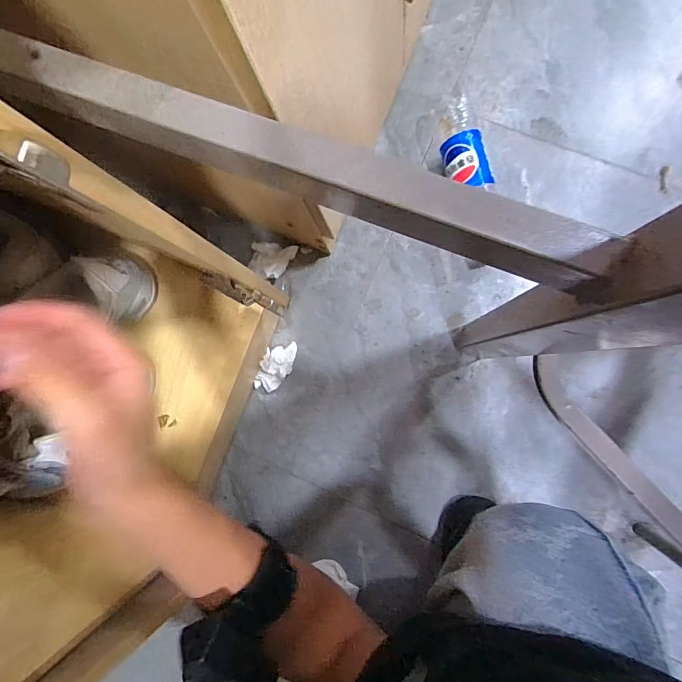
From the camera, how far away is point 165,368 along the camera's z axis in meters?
0.567

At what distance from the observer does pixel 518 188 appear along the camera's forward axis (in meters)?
0.632

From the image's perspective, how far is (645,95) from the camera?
0.611 meters

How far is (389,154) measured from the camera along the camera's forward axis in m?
0.657

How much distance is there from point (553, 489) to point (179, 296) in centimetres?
58.1

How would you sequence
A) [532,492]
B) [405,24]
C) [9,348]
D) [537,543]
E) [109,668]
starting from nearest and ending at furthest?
[9,348]
[537,543]
[109,668]
[405,24]
[532,492]

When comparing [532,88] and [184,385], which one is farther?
[532,88]

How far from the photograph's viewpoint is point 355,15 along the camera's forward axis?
14.28 inches

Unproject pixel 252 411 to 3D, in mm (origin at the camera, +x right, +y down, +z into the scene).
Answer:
(-140, 115, 657)

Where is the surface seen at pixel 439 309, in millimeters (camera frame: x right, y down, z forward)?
(143, -42, 631)

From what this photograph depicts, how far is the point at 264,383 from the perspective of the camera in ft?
2.117

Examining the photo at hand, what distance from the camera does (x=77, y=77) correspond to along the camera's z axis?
226 millimetres

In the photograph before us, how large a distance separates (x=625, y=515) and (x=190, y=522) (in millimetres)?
583

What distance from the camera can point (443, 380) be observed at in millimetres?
622

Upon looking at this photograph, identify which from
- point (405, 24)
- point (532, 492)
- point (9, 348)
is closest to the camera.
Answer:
point (9, 348)

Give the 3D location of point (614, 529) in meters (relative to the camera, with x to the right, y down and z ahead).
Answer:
(0.380, 0.268, 0.583)

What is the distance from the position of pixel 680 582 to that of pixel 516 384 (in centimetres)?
32.6

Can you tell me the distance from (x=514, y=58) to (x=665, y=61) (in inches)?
7.67

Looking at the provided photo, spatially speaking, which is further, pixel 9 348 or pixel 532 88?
pixel 532 88

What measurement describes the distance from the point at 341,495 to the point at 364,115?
506 mm

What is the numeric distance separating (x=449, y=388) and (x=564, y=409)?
0.239 m

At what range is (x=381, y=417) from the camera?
63.4 cm

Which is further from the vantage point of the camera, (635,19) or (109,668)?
(635,19)
